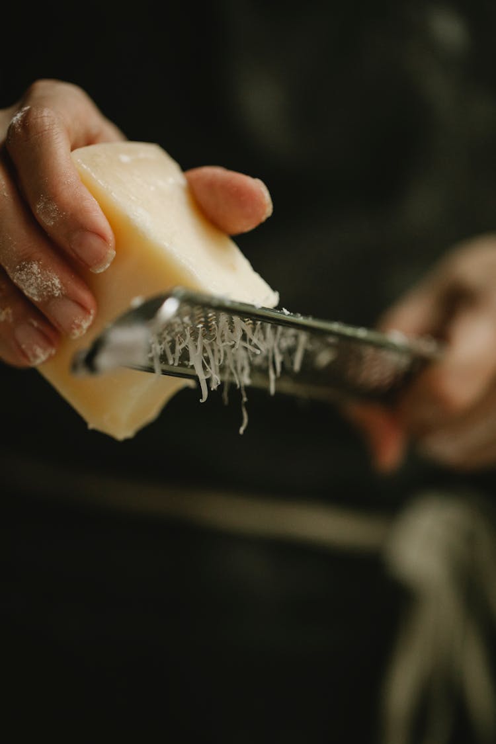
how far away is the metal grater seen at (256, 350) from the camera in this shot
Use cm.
approximately 40.1 cm
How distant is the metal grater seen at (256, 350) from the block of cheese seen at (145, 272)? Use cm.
approximately 5.5 cm
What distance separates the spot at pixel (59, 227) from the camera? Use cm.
approximately 37.3 cm
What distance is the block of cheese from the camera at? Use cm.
approximately 38.5 cm
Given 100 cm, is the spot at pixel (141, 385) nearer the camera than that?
yes
